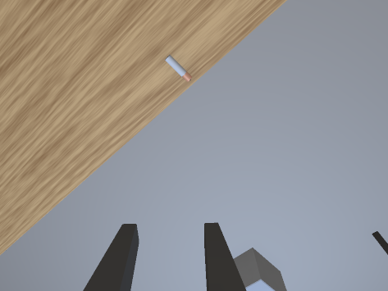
What is the distance between the camera and the battery @ (178, 68)? Tell me briefly. 0.39 m from the camera.
Tell me the distance between the camera and point (164, 127). Tell me briefly. I'd estimate 1.29 m.
Which one is closer up, point (386, 124) or point (356, 240)? Tell me briefly. Point (386, 124), I think.
